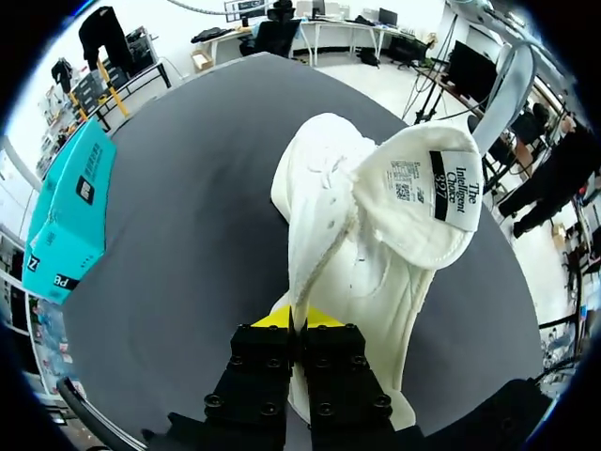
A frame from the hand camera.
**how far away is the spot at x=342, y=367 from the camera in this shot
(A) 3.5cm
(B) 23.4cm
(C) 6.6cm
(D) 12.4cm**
C

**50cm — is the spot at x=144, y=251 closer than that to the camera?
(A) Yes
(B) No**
A

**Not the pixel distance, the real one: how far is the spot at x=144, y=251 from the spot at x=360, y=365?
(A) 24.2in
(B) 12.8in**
B

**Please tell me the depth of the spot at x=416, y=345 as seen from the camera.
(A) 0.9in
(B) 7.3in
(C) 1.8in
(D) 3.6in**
B

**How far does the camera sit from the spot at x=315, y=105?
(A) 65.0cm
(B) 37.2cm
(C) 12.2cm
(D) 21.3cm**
B

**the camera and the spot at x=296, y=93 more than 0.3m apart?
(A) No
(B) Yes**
B

